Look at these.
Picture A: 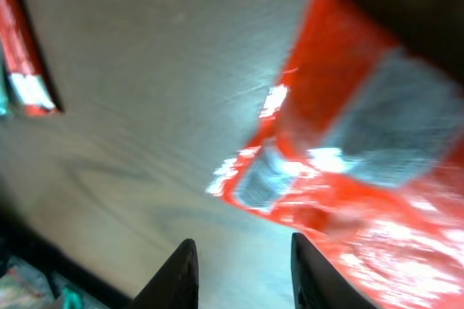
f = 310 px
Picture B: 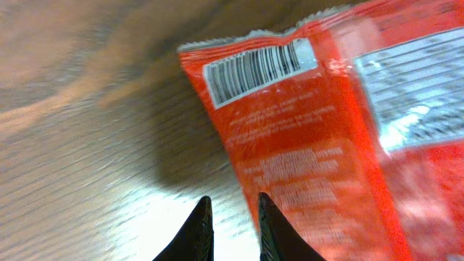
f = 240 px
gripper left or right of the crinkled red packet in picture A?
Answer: Right
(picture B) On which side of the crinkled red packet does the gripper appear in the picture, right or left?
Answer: Left
